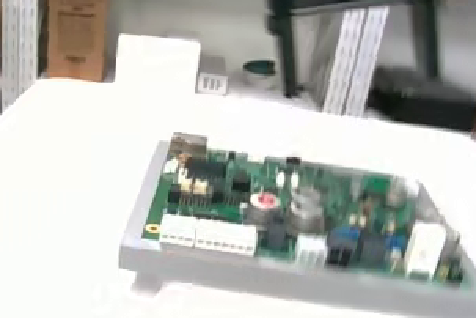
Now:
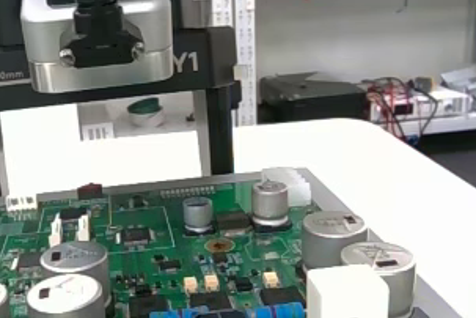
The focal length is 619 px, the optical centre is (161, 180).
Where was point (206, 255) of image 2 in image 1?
[359, 210]
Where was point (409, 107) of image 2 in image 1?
out of view
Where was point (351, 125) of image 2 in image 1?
[452, 137]
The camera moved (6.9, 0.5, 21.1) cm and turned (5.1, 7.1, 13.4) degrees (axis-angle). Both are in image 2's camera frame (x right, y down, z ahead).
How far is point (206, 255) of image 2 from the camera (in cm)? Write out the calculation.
In image 1: (359, 210)
Lens distortion: small
Without the rotation = (359, 210) rotated by (-5.1, -7.1, -13.4) degrees = (286, 226)
Parallax in x = 286 - 206 = 80 px
Pixels from centre = 286 - 161 = 125 px
Depth = (focal length × move right - pixels from centre × move ahead) / parallax = (619 × 6.9 - 125 × 21.1) / 80 = (4271.1 - 2637.5) / 80 = 1633.6 / 80 = 20.4 cm
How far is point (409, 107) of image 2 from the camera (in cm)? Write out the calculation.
In image 1: out of view, so can't triangulate
Estimated depth ≈ 265.9 cm
